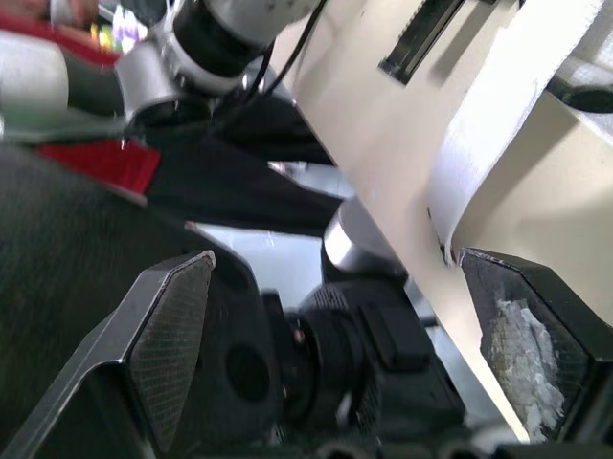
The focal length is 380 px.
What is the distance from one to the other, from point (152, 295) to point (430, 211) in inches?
4.61

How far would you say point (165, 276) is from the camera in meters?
0.08

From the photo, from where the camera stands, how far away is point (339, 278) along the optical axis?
1.242 ft

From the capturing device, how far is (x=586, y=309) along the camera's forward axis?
6.6 cm

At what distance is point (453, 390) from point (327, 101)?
0.22 meters

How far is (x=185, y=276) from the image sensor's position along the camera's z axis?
86mm

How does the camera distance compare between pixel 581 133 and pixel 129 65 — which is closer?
pixel 581 133

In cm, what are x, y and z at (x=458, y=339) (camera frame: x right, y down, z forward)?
(5.7, 4.1, 13.9)

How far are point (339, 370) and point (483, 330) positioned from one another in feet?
0.61

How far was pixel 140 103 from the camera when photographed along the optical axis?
0.860ft

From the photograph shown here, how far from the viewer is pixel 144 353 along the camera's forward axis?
64mm

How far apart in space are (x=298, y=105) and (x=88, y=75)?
14.5 centimetres

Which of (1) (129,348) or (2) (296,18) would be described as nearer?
(1) (129,348)

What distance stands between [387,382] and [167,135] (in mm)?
242

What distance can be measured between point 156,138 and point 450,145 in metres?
0.23

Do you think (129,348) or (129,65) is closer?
(129,348)

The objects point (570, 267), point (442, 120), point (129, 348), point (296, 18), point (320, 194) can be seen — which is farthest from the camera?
point (320, 194)

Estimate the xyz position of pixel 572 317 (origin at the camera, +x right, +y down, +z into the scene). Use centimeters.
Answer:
(4.6, 1.5, 6.4)

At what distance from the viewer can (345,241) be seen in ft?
1.20

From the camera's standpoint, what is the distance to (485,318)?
0.09 meters

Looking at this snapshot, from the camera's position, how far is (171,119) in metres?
0.28

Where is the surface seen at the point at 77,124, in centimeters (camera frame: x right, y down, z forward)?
(-15.7, -7.3, 25.4)

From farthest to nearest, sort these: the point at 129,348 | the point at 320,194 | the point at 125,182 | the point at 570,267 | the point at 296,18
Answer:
the point at 320,194 → the point at 125,182 → the point at 296,18 → the point at 570,267 → the point at 129,348
